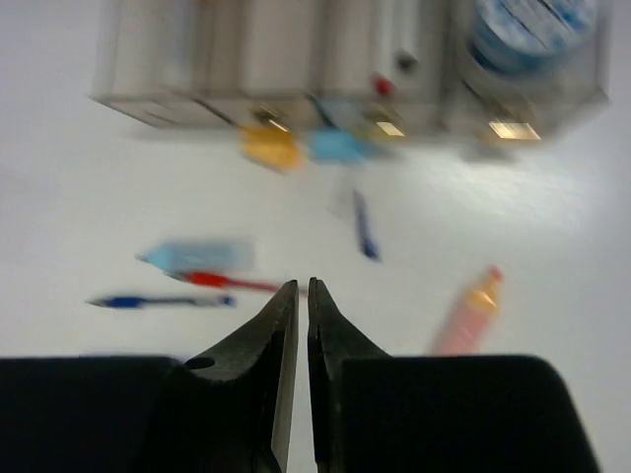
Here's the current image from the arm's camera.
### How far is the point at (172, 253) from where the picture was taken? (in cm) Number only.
33

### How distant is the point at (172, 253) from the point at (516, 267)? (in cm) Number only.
27

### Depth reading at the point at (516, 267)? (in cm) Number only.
27

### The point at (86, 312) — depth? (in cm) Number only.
34

